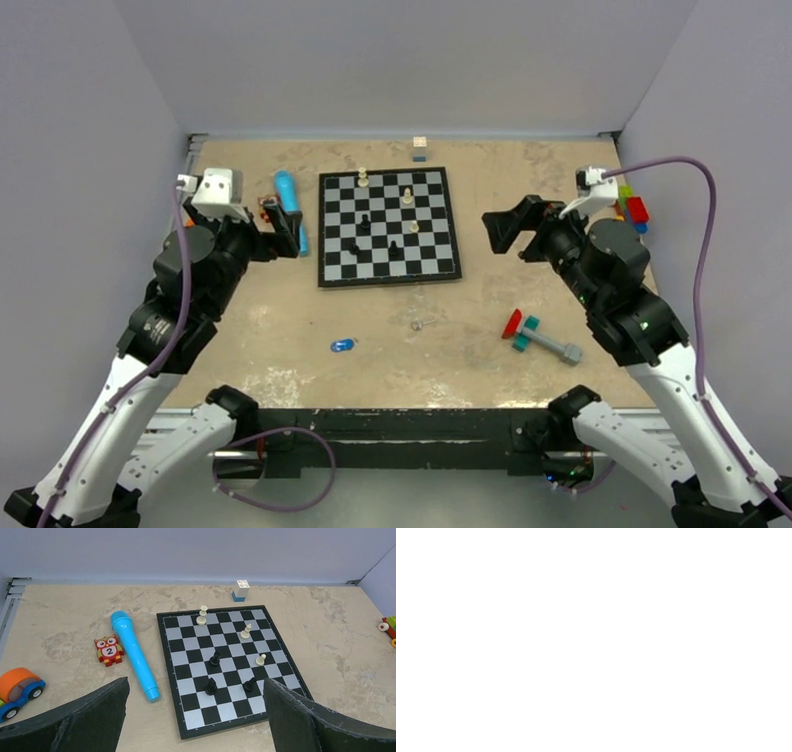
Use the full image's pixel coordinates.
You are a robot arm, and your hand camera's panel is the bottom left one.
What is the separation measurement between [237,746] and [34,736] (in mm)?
445

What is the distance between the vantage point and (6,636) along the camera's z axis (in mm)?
528

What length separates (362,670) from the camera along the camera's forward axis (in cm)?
61.1

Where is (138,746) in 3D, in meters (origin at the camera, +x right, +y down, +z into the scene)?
(-0.110, 0.200, 0.426)

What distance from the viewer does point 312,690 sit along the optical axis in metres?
0.550

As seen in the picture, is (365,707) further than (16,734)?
Yes

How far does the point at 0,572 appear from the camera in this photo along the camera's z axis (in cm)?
61.5

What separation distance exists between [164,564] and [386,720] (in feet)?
2.347

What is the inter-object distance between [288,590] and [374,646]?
0.314 m

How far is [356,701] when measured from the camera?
1.802ft

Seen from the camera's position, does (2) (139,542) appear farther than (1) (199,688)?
Yes

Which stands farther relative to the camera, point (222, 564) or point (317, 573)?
point (317, 573)

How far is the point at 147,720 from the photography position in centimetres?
45.6

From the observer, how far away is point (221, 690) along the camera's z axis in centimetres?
49.4

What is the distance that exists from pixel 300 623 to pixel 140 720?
52.6 centimetres

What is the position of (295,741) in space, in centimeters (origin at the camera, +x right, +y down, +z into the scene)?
(4.1, 4.2, 9.2)

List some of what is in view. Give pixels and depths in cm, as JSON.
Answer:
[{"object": "toy car", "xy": [11, 689], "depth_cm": 41.0}, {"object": "owl block", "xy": [108, 650], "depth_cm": 51.6}]

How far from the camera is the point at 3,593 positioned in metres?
0.609
